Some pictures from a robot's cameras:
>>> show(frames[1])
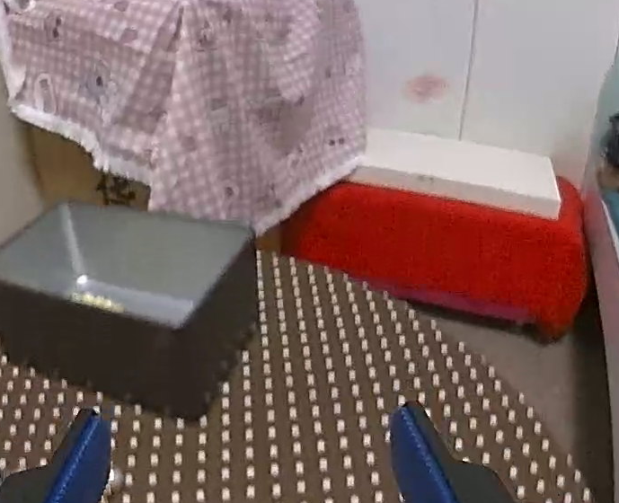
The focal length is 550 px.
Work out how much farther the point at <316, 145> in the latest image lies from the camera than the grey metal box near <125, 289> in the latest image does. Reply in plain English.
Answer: About 1.01 metres.
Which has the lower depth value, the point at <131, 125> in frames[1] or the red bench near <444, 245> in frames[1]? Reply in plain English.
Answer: Closer: the point at <131, 125> in frames[1]
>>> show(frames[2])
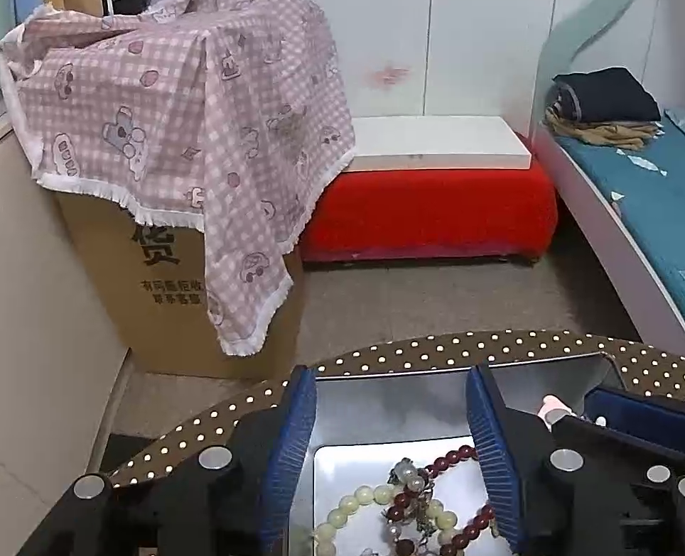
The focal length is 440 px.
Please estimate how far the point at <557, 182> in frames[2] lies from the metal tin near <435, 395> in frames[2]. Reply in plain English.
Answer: I get 1.24 metres.
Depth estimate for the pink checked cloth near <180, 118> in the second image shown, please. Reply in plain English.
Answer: Close to 0.62 metres.
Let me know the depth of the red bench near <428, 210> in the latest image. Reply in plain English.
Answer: About 1.23 metres from the camera.
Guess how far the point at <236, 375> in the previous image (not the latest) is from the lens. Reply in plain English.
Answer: Maybe 0.31 metres.
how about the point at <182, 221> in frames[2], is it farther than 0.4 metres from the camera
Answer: yes
